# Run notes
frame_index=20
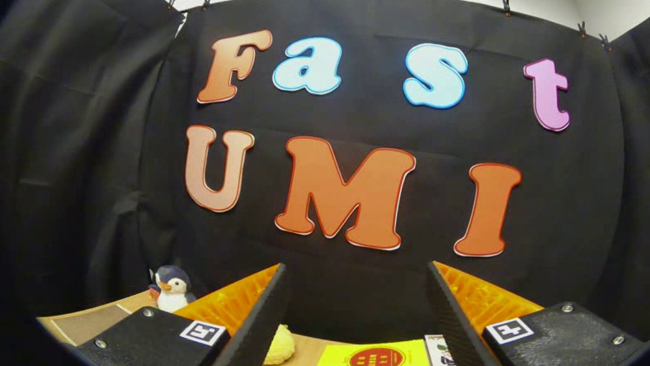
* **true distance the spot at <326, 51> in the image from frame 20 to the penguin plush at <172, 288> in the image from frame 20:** 100 centimeters
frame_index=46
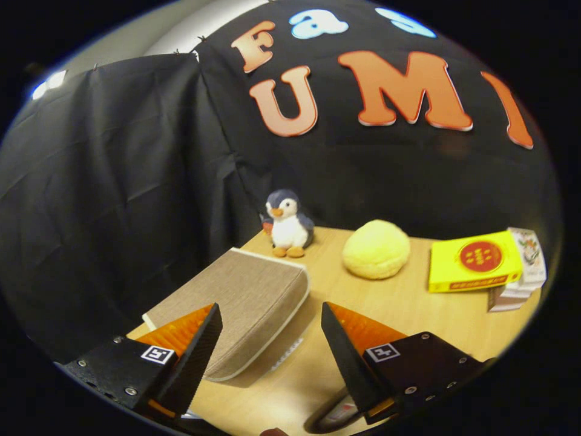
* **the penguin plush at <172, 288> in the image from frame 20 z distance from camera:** 64 centimeters
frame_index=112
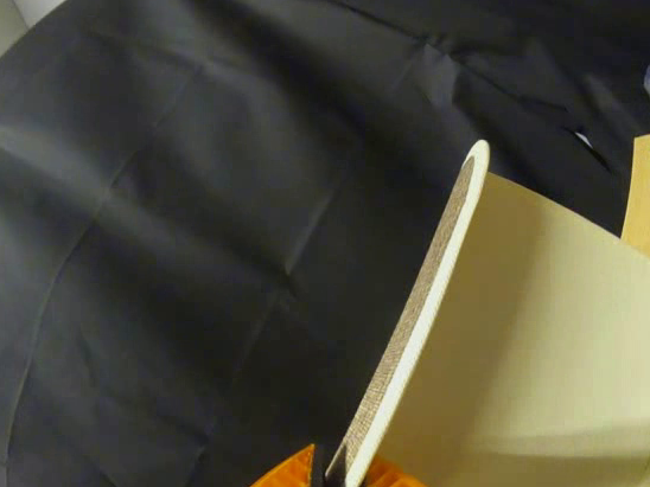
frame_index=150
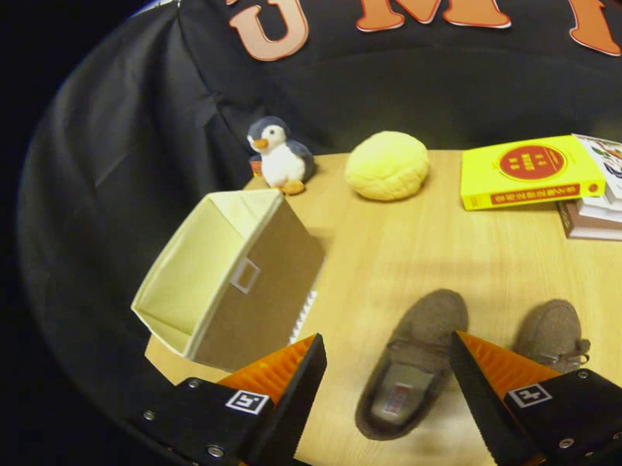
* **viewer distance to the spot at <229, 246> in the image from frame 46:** 111 centimeters
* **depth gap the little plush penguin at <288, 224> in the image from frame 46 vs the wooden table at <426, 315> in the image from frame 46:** 34 centimeters
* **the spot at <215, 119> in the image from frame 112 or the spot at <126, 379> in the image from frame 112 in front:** the spot at <126, 379> in the image from frame 112
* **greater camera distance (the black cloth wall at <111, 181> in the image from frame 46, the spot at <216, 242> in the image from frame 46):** the spot at <216, 242> in the image from frame 46
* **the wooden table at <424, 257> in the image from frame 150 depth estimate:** 37 centimeters
